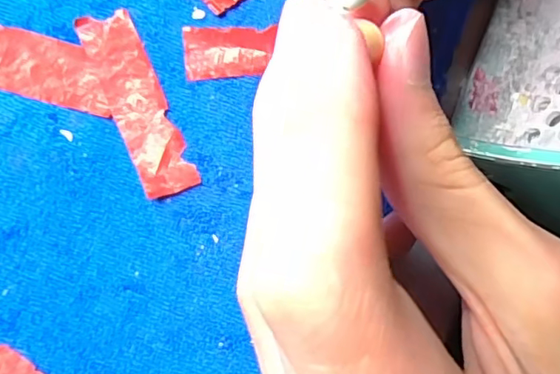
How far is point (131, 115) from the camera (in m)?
0.155
